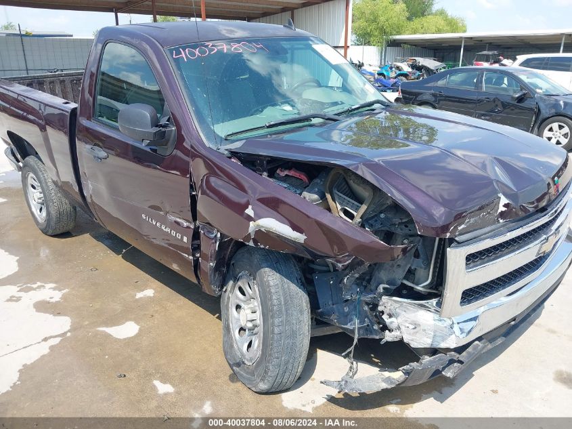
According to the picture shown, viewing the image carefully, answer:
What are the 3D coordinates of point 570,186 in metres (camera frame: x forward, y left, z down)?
(3.18, -1.85, -0.18)

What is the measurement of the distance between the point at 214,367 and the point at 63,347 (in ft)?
3.66

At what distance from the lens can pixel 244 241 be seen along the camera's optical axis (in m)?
2.62

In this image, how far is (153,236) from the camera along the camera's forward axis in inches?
134

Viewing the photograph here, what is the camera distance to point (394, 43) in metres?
42.5

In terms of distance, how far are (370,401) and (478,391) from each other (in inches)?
26.5

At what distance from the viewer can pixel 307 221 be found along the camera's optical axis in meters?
2.34

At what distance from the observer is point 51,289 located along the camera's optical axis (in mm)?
4266

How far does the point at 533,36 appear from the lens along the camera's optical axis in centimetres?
3073

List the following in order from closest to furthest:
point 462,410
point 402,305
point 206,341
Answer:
1. point 402,305
2. point 462,410
3. point 206,341

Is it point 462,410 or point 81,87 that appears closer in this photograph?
point 462,410

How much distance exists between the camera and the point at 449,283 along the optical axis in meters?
2.24

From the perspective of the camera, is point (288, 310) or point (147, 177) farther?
point (147, 177)

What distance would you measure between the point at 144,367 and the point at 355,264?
5.57 feet

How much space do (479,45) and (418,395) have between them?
131 ft

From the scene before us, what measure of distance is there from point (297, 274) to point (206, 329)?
4.21 ft

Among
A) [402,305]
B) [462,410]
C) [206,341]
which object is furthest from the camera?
[206,341]

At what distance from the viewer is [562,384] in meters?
3.03

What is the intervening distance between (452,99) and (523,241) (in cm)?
876

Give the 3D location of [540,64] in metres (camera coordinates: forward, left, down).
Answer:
(13.70, -7.12, -4.21)

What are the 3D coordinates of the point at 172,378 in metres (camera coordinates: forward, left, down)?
(3.12, 0.72, 1.04)

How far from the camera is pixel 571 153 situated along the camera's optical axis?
970 centimetres

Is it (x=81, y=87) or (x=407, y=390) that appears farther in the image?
(x=81, y=87)
